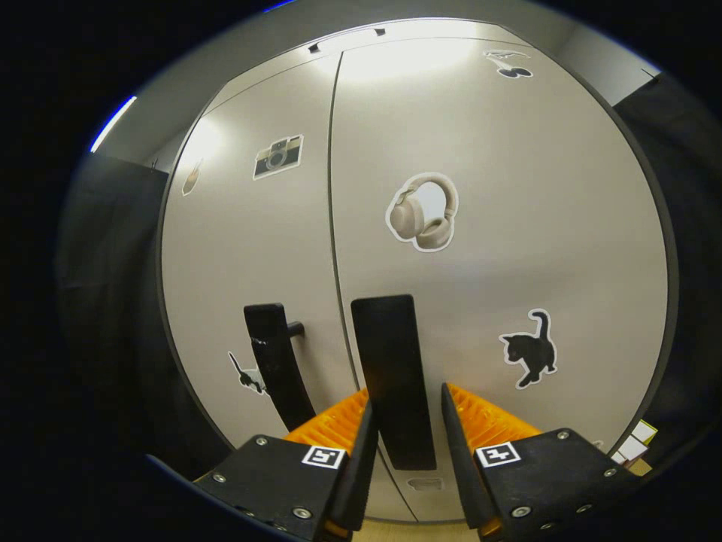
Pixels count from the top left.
**Question:** The point at (398, 319) is how far from the point at (319, 161)? Use millimetres.
**Answer:** 140

**Question:** More than 230 mm between the camera and the point at (398, 319)? (Y/N)
**Answer:** N

**Question:** What's the length of the vector from the point at (407, 174) to the point at (329, 376)? Use millimetres.
**Answer:** 167

**Question:** What is the distance between the camera and the point at (407, 174)? Use millimetres.
**Answer:** 143

